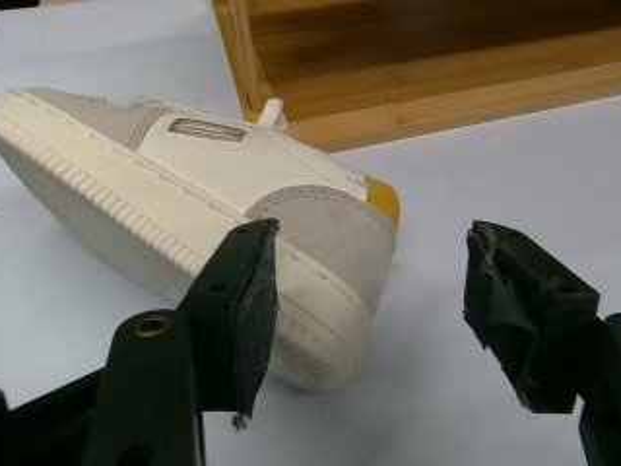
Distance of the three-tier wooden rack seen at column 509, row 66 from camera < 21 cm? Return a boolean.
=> False
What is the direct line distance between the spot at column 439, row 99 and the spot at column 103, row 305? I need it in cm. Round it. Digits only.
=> 20
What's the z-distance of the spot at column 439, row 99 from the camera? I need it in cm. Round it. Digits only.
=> 23
